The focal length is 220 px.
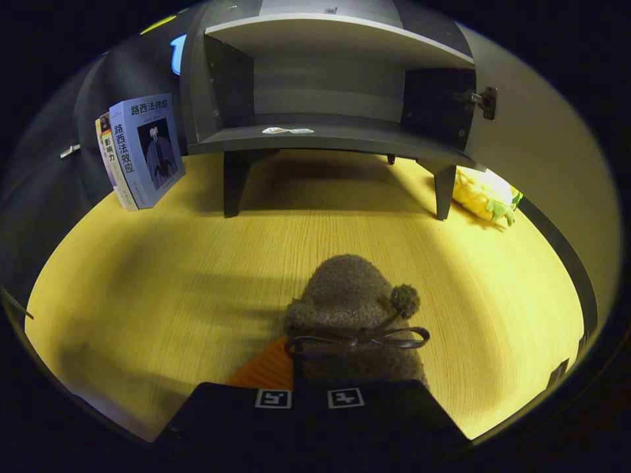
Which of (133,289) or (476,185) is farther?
(476,185)

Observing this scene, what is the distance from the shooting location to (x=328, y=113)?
40.9 cm

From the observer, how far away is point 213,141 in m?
0.185

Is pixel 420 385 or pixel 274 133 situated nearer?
pixel 420 385

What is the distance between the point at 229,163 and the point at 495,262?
411mm

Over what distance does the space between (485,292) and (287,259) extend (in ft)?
0.804

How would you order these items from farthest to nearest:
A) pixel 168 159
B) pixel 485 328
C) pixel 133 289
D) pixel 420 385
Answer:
1. pixel 168 159
2. pixel 133 289
3. pixel 485 328
4. pixel 420 385

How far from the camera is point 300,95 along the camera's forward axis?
1.224 ft

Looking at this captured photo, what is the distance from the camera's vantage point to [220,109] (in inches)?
8.49

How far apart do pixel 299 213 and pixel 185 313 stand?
0.688 ft

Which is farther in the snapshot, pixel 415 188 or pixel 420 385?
pixel 415 188

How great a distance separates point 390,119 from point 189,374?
607 mm

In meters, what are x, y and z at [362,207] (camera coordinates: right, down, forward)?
(0.072, -0.052, 0.322)

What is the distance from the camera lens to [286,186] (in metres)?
0.370

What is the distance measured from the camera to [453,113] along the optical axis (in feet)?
0.705

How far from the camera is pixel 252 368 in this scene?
0.303 feet

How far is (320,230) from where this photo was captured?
27.4 cm

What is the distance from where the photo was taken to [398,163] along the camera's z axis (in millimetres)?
507

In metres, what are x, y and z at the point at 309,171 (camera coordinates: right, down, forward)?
(-0.012, -0.156, 0.428)

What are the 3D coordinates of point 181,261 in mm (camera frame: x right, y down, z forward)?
(-161, 32, 221)

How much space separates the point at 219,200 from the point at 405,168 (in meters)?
0.428

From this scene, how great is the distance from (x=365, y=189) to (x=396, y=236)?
14.0 centimetres

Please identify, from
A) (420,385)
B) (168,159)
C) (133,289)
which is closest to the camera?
(420,385)
